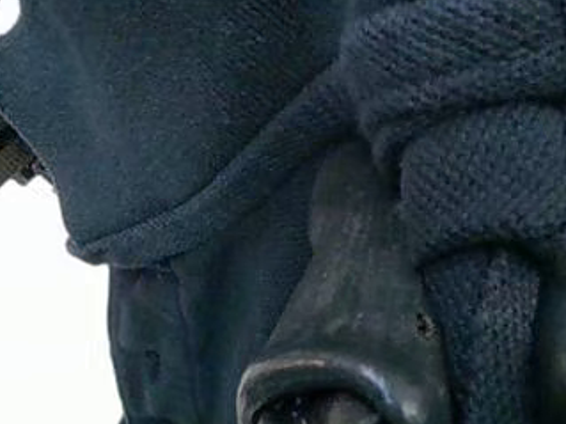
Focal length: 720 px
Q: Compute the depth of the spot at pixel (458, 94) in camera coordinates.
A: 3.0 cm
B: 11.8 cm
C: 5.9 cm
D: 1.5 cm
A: C
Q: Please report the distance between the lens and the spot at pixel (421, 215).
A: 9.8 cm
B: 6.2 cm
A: B
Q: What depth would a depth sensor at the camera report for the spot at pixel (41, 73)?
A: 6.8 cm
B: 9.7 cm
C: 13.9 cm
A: C
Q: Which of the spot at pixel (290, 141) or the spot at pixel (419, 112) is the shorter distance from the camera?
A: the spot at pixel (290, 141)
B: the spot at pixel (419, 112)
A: B
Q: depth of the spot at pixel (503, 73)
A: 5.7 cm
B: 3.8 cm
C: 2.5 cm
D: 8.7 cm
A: A
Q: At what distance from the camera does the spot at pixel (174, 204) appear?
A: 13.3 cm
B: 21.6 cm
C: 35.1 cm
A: A
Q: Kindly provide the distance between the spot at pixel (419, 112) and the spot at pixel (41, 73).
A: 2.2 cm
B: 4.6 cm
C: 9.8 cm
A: C
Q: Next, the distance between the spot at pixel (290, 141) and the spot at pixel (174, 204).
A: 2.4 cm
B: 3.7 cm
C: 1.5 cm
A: B
